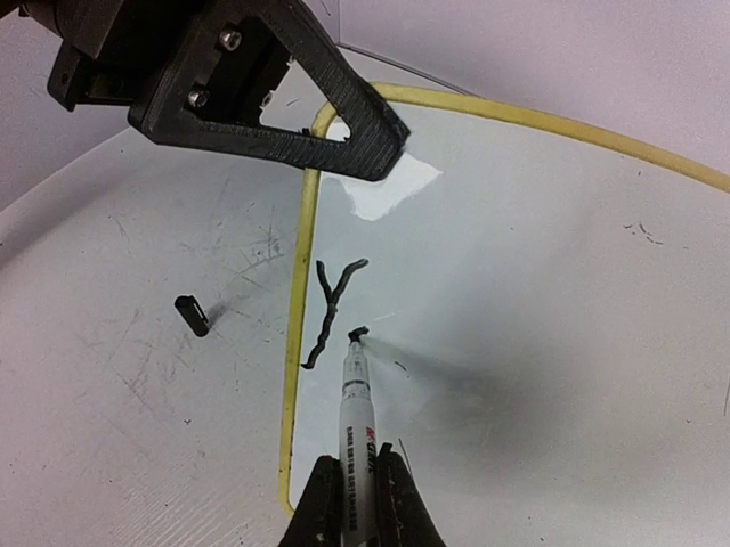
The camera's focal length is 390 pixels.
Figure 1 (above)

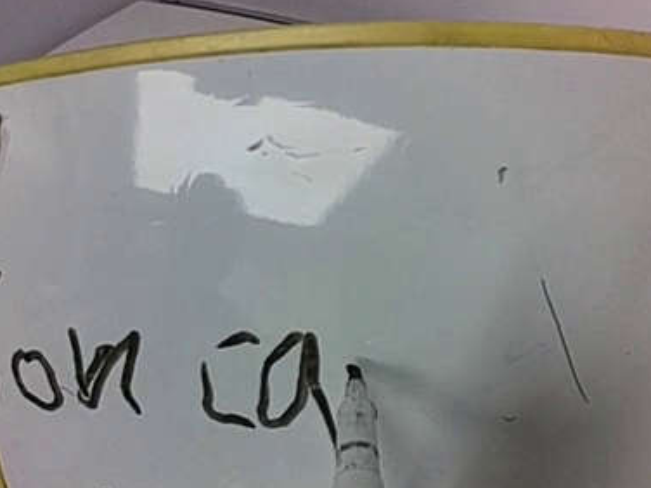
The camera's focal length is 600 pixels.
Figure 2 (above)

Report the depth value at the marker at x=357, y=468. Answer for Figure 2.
Around 10.4 centimetres.
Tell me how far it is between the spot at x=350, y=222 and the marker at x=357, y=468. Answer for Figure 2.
Around 5.1 centimetres.
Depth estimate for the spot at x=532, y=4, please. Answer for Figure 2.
Around 47.2 centimetres.
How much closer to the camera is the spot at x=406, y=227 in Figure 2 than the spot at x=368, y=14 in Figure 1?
47.6 centimetres.
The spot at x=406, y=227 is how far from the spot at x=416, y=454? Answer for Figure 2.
Around 5.4 centimetres.
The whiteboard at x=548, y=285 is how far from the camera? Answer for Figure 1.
Around 10.9 centimetres.
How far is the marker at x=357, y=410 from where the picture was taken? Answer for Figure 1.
Around 9.9 centimetres.
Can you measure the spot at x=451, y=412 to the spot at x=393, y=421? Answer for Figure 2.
Around 1.4 centimetres.
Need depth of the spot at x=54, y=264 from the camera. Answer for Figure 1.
Around 32.7 centimetres.
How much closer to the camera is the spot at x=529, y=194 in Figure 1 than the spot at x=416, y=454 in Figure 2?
3.2 centimetres.
